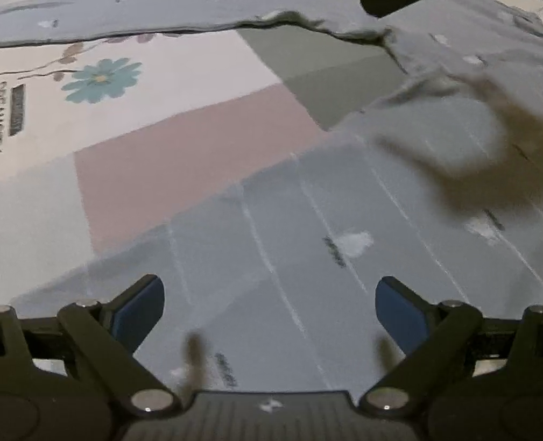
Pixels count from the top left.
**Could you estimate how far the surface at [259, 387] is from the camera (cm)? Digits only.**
18.1

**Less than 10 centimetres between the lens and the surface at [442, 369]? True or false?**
True

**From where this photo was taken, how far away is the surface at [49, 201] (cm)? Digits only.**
23.7

